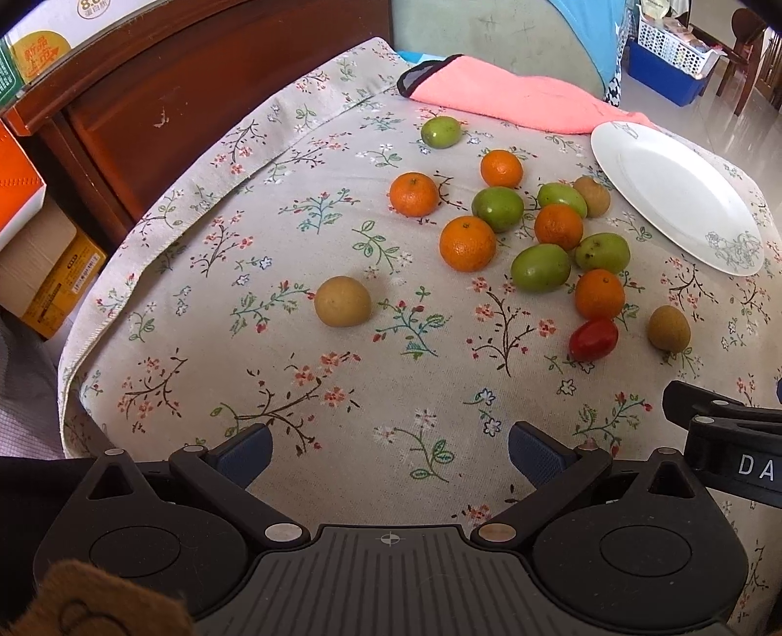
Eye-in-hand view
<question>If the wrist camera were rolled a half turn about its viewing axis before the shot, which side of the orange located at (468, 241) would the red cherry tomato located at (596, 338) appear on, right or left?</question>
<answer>Left.</answer>
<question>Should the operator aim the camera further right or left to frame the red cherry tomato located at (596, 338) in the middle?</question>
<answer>Right.</answer>
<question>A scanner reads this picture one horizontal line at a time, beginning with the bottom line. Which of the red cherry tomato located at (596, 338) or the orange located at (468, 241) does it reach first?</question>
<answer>The red cherry tomato.</answer>
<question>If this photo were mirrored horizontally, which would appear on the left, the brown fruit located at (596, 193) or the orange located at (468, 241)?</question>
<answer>The brown fruit.</answer>
